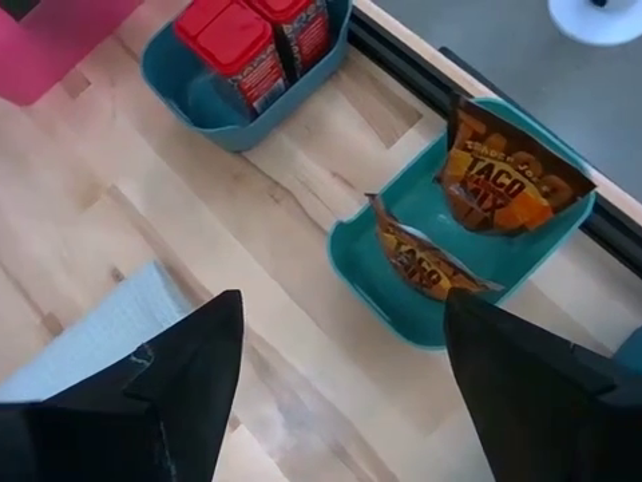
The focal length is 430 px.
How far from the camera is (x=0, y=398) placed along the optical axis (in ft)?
1.054

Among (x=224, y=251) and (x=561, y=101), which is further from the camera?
(x=561, y=101)

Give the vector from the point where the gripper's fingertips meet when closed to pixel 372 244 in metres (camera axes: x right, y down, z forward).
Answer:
(0.030, -0.016, 0.221)

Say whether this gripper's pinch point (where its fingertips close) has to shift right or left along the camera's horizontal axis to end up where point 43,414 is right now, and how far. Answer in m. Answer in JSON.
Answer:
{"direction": "left", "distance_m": 0.032}

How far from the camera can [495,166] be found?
0.243 meters

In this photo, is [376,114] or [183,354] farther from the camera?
[376,114]

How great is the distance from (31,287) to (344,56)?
0.326m

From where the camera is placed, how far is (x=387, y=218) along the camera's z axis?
21.6 centimetres

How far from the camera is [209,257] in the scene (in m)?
0.347

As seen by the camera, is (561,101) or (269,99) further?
(561,101)

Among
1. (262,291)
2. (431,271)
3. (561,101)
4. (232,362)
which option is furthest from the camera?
(561,101)

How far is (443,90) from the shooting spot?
335 mm

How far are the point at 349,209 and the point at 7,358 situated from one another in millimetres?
305

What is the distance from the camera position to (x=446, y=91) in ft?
1.099

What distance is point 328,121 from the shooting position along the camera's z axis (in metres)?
0.359

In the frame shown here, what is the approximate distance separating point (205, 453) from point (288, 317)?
25.2cm

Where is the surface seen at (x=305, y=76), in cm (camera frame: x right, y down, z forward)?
(-1.2, -12.3, 32.7)

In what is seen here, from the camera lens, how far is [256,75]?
0.305 metres

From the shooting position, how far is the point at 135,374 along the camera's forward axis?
6.5 cm

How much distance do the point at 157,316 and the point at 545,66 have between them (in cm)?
132.8

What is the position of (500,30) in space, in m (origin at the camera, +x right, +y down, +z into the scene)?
(0.533, -0.625, 1.289)

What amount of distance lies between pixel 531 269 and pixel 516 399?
198mm

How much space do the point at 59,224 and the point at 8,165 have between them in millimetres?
85

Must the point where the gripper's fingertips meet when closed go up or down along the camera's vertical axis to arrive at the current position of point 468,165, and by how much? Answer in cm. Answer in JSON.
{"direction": "up", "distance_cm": 6.3}

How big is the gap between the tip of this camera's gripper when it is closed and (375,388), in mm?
220

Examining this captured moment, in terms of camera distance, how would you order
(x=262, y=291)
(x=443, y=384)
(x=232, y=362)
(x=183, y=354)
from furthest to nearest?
(x=262, y=291)
(x=443, y=384)
(x=232, y=362)
(x=183, y=354)

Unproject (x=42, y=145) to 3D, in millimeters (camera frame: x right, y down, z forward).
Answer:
(-256, -88, 391)
